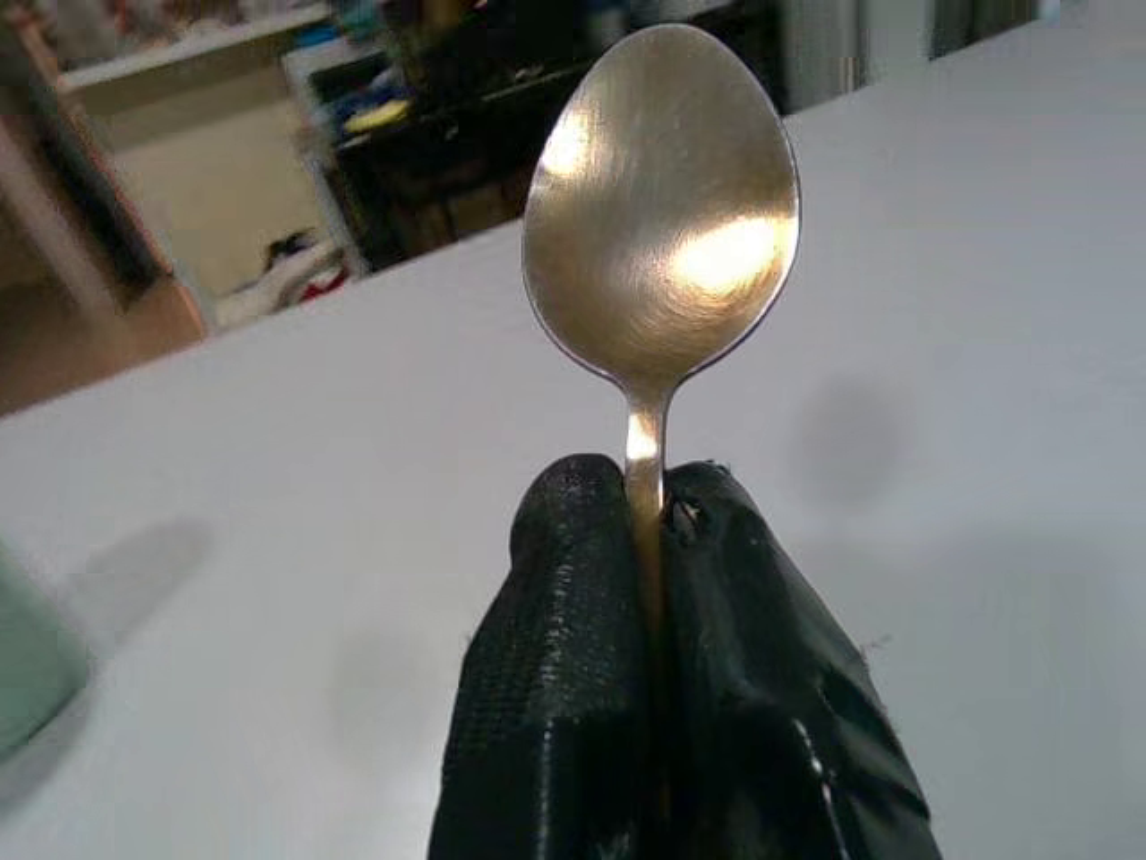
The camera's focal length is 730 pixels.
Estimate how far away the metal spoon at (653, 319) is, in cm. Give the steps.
Actual size ≈ 3.6 cm
Edge pixels: (523, 270), (731, 348)
Apparent size = √((731 − 523)² + (348 − 270)²) = 222 px
Depth = focal length × actual size ÷ apparent size = 730 × 3.6 ÷ 222 = 11.8 cm
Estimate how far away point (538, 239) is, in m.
0.12
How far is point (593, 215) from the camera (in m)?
0.12
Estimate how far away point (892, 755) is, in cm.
6.3
